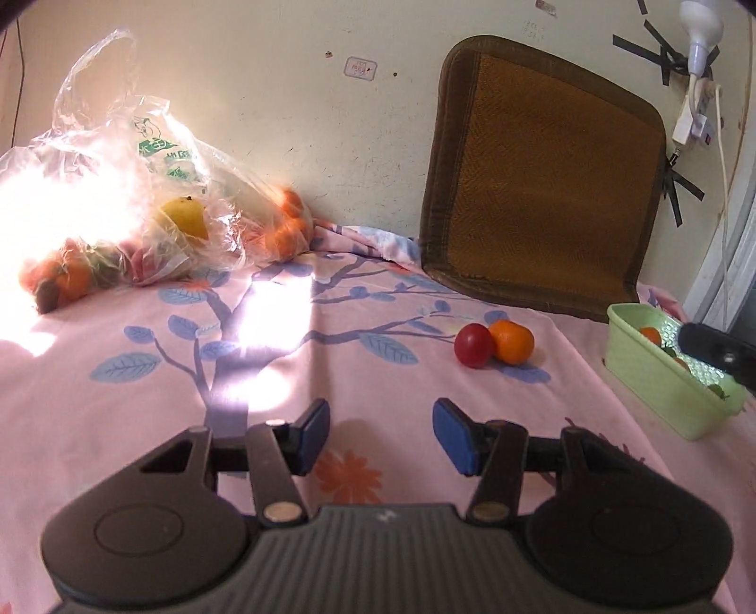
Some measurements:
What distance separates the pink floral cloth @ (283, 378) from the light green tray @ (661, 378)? 29.4cm
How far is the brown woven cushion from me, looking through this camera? 38.8cm
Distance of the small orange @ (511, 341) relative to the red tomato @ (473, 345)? 3.2cm
